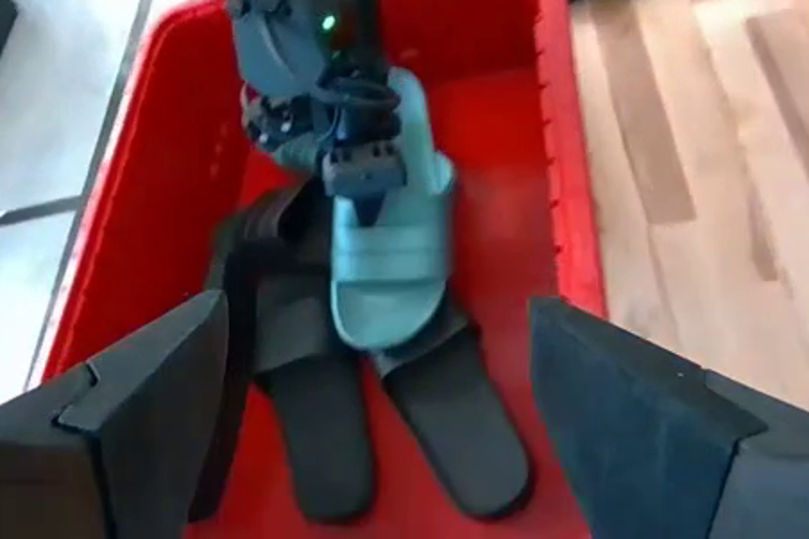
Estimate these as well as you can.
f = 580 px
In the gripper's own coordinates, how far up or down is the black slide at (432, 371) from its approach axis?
Down by 23.7cm
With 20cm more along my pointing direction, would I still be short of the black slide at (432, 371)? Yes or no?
Yes
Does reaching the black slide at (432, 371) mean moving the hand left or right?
right
